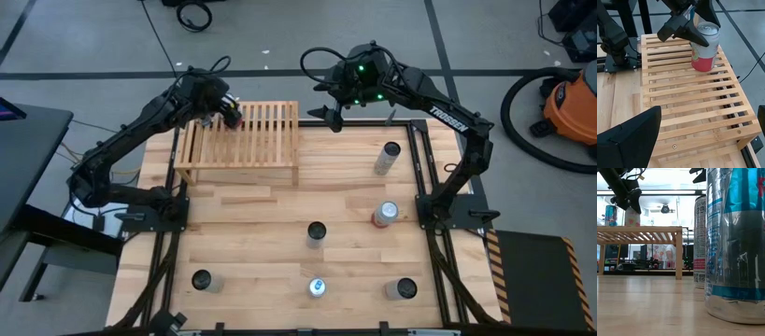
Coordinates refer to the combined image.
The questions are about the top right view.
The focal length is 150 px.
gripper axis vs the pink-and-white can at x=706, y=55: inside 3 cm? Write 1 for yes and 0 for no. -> 1
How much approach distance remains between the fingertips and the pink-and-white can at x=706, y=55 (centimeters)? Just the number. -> 28.3
